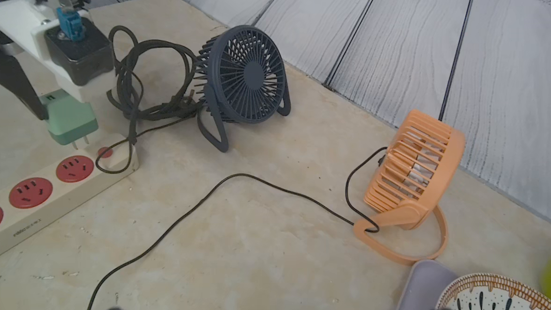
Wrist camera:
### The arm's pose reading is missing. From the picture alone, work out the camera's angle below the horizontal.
46°

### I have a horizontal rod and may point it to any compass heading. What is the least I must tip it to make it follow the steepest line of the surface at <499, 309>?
36°

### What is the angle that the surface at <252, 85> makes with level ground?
56°

